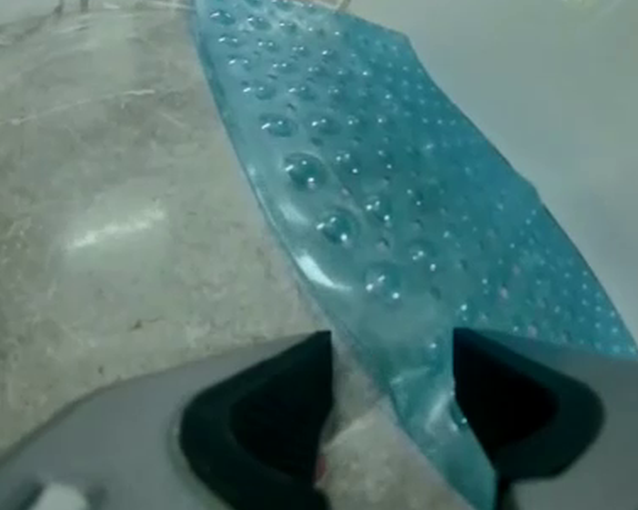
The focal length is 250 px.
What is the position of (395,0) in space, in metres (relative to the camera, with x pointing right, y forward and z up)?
(0.125, 0.342, 0.506)

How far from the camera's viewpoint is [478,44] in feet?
0.885

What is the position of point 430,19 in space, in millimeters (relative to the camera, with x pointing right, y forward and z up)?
(181, 309, 424)

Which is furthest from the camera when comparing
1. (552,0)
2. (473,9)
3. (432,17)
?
(432,17)

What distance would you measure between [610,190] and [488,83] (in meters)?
0.256

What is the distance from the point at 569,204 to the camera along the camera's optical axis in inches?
10.28

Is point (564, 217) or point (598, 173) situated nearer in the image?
point (598, 173)

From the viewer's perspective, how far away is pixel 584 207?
24.3cm

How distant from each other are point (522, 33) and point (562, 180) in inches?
9.53

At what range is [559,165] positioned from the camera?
253 mm

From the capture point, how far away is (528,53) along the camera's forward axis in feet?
0.710

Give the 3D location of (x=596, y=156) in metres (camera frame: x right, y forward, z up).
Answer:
(0.379, 0.203, 0.123)

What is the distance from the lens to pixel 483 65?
0.280 meters

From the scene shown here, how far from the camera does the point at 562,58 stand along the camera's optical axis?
0.182 metres

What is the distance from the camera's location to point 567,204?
26.3cm

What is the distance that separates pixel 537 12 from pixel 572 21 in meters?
0.056

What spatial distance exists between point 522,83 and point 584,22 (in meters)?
0.136

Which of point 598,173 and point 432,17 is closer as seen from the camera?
point 598,173

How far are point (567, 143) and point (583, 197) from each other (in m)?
0.087

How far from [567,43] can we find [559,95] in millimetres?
82

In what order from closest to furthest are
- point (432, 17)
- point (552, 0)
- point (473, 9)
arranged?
point (552, 0), point (473, 9), point (432, 17)

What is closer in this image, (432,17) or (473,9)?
(473,9)

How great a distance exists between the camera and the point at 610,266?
0.773 feet
